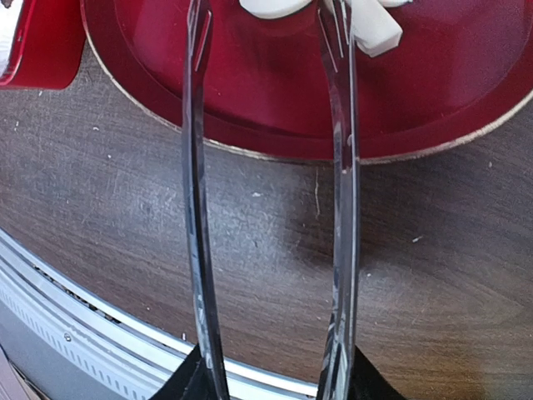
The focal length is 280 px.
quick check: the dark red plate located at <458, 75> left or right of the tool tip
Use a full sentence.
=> To reach the dark red plate located at <458, 75>, the hand has to go right.
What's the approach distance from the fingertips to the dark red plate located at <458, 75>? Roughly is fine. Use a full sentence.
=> In the pointing direction, the distance still to close between the jaws and the dark red plate located at <458, 75> is 6 cm.
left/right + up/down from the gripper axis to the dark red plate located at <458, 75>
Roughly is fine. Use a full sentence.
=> In the tool frame, pointing the fingers straight at the dark red plate located at <458, 75> calls for a shift of 9 cm to the right and 10 cm up.
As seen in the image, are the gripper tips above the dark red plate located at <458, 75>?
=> No.
